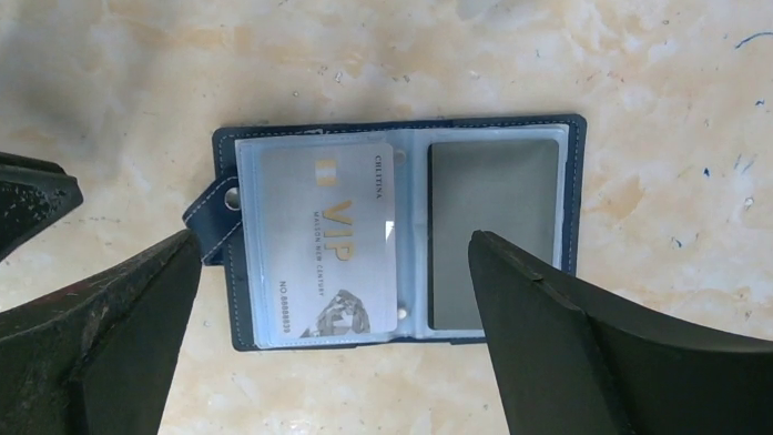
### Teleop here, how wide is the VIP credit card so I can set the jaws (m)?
0.056

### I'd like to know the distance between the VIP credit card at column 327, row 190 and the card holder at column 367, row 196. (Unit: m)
0.017

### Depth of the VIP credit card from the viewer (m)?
0.198

